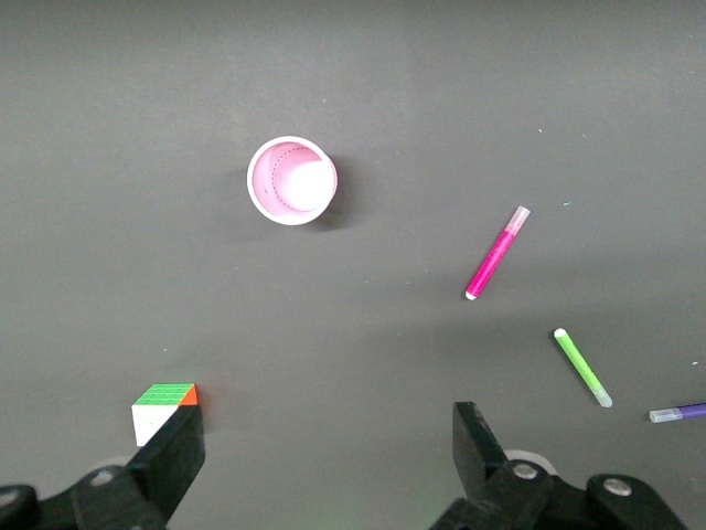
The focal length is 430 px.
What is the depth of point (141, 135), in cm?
52.8
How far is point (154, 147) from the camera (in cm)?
53.1
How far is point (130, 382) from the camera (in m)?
0.603
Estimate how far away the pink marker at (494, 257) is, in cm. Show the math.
Actual size ≈ 13.4 cm
Edges: (468, 299), (526, 208)
Size in pixels = √((526 - 468)² + (299 - 208)²) = 108 px
Depth = focal length × actual size / size in pixels = 430 × 13.4 / 108 = 53.4 cm
